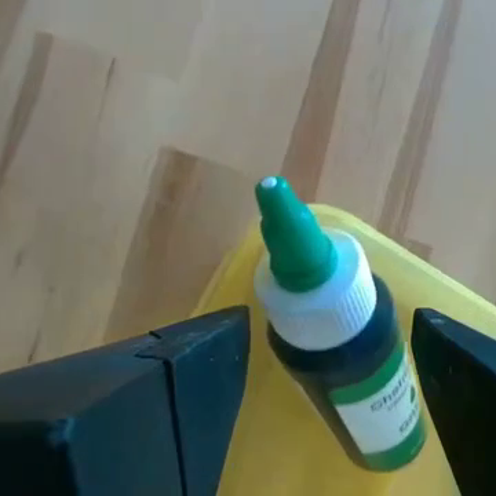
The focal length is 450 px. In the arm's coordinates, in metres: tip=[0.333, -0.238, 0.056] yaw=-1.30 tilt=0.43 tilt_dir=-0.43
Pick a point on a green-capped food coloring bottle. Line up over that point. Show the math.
Green-capped food coloring bottle: pixel (331, 320)
Spot straight below the gripper: (339, 323)
Error right in the image ~ -0.006 m
Error up in the image ~ 0.004 m
Image right, in the arm's axes = (cos(yaw), sin(yaw)) = (cos(-1.30), sin(-1.30)) = (0.267, -0.964)
Image up, in the arm's axes = (-sin(yaw), cos(yaw)) = (0.964, 0.267)
Move = error right * image right + error up * image up = -0.006 * (0.267, -0.964) + 0.004 * (0.964, 0.267) = (0.002, 0.007) m
Target = tip + move = (0.333, -0.238) + (0.002, 0.007) = (0.335, -0.231) m
Distance to move = sqrt(0.002**2 + 0.007**2) = 0.007 m
Lined up before moving (within 0.02 m)? 0.007 < 0.02, so yes
